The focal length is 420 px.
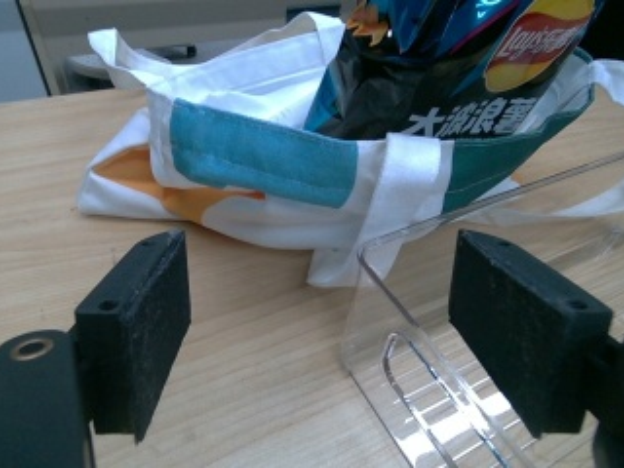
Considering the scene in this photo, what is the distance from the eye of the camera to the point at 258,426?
0.199 m

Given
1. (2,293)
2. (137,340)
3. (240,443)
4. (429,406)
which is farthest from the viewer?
(2,293)

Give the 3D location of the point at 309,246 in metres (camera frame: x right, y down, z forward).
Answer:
(-0.002, 0.007, 0.247)

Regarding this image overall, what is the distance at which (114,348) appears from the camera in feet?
0.216

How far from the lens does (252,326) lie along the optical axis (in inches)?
9.46

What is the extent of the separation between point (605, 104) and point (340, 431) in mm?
518

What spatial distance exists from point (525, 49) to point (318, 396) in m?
0.196

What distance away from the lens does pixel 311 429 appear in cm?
20.0

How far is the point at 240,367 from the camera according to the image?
0.221 meters

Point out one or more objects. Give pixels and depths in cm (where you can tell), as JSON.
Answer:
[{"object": "crisp packet", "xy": [457, 67], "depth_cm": 19.6}, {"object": "clear plastic tray", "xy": [490, 390]}]

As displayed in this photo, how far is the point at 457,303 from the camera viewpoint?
0.103m

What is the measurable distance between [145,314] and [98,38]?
34.8cm

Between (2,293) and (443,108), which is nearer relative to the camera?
(443,108)

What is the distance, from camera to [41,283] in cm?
24.7

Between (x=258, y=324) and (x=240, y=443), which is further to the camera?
(x=258, y=324)

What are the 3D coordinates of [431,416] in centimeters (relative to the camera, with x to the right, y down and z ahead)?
(5.7, 8.8, 20.9)

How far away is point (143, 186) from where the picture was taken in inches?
11.40

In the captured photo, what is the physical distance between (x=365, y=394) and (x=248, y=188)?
0.388 ft
